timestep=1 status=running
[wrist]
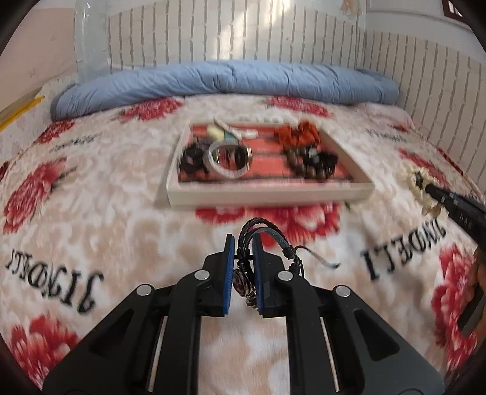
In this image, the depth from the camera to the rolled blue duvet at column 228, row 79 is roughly 69.0 cm.
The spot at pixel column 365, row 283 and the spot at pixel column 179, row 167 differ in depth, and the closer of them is the spot at pixel column 365, row 283.
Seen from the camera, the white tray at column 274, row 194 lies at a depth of 24.2 cm.
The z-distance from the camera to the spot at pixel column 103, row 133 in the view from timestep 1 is 43.4 cm.
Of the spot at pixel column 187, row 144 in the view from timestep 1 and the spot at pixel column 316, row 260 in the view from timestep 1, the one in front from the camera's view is the spot at pixel column 316, row 260 in the view from timestep 1.
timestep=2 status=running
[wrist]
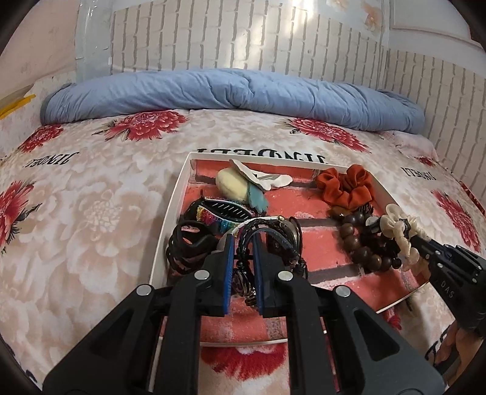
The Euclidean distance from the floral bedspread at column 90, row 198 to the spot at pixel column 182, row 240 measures 19.2 cm.
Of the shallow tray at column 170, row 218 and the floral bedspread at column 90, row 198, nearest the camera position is the shallow tray.
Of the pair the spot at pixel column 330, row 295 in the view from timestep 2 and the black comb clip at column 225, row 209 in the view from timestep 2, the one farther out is the black comb clip at column 225, row 209 in the view from timestep 2.
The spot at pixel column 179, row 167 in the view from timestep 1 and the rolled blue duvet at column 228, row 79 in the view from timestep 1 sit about 59.8 cm from each other.
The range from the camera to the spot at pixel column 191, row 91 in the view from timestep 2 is 55.9 cm.
